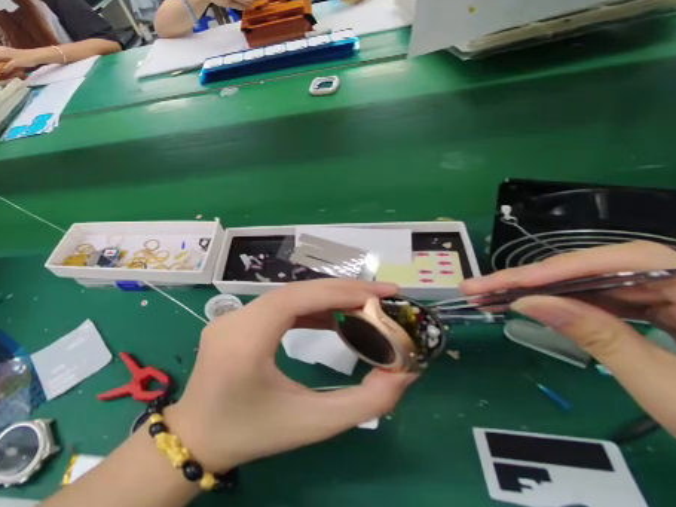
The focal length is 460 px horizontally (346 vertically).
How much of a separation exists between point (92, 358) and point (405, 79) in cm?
58.3

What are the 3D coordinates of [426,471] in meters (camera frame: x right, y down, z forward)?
(0.042, 0.161, 0.352)

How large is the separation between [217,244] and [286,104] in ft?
1.15

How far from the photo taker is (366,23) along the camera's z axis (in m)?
0.73

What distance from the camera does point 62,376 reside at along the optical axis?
0.39 metres

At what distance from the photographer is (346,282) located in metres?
0.26

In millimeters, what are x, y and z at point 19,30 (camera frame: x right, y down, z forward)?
(-756, -713, 857)

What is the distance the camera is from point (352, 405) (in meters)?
0.27

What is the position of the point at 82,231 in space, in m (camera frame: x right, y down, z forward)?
(-0.273, -0.022, 0.467)

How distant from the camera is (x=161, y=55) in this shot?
0.82 m

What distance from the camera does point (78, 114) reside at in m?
0.72

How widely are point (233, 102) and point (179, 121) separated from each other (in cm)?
9.3

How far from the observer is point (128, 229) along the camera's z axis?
18.53 inches

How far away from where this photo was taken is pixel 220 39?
2.742ft

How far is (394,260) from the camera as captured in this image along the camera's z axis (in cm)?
43.5
